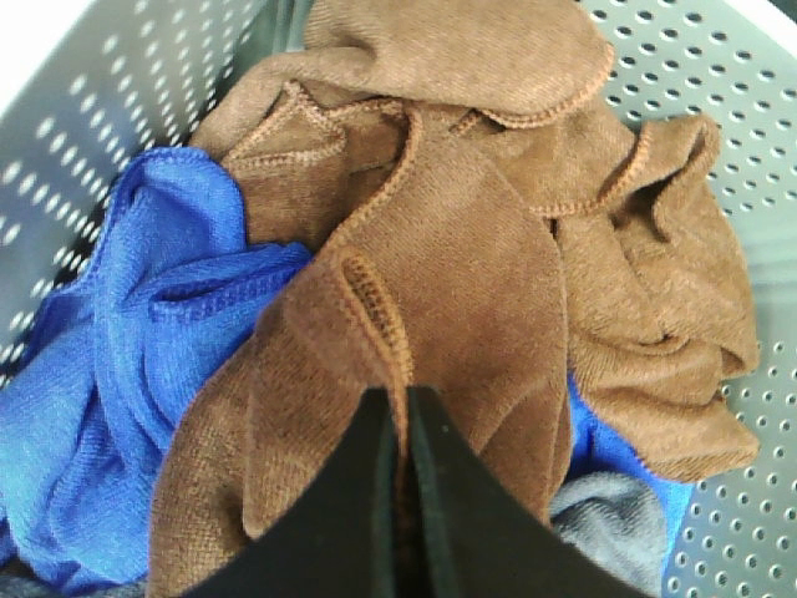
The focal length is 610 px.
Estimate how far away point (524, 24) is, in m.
0.194
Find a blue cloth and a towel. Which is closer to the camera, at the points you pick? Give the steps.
Blue cloth: at (172, 289), depth ~ 16.9 cm
Towel: at (607, 513), depth ~ 22.9 cm
Comparison: 16.9 < 22.9
Answer: blue cloth
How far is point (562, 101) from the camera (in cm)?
20.2
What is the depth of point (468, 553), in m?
0.066
